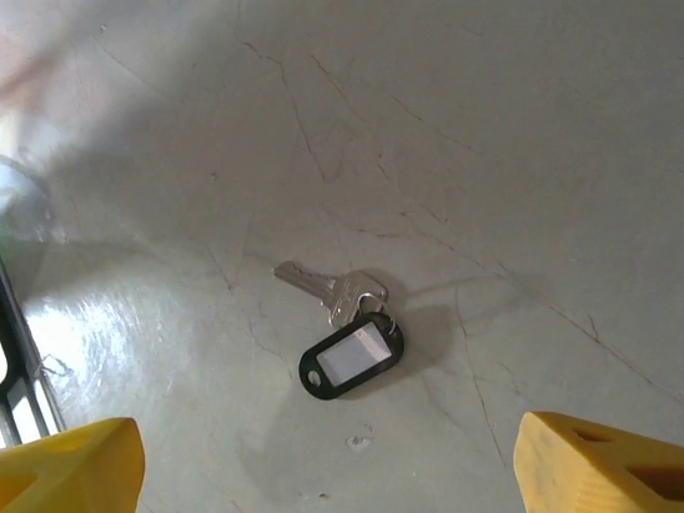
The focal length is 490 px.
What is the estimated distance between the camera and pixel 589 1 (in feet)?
0.521

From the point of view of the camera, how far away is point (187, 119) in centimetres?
24.5

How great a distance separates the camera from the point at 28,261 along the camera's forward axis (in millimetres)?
310

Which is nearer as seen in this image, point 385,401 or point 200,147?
point 385,401

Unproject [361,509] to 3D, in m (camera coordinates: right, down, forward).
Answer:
(0.007, 0.096, 0.185)

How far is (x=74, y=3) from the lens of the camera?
30.4 centimetres

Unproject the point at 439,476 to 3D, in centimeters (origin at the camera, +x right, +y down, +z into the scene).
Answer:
(3.4, 7.7, 17.2)

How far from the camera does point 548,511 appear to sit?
0.083 m

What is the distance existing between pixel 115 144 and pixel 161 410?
0.490ft

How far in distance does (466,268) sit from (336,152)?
71mm

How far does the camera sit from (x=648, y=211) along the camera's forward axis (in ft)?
0.484

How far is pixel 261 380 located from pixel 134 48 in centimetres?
19.9

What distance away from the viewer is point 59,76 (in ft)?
1.006

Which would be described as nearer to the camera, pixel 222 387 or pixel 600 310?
pixel 600 310

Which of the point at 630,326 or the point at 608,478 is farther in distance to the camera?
the point at 630,326

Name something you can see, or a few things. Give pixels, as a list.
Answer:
- keyring [352,338]

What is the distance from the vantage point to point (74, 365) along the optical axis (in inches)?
10.98
